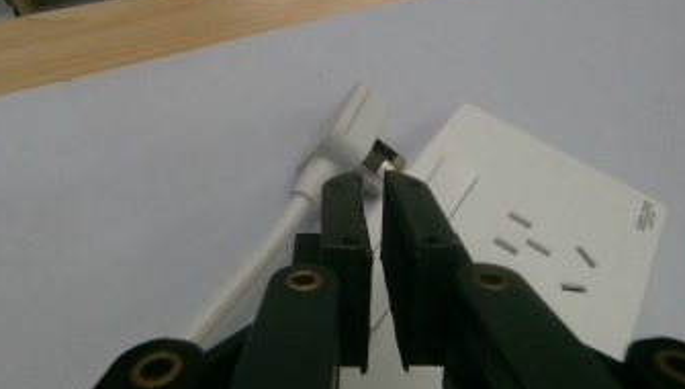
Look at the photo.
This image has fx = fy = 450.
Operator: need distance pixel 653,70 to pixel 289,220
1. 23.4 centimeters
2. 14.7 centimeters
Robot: 1.
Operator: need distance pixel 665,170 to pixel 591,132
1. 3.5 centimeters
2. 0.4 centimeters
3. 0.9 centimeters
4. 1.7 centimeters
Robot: 1.
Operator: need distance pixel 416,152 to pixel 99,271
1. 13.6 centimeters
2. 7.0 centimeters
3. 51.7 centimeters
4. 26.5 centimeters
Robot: 1.
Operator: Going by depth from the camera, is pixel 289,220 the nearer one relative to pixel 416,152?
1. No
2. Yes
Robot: 2.
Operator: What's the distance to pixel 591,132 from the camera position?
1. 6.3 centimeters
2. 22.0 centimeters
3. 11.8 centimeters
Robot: 2.
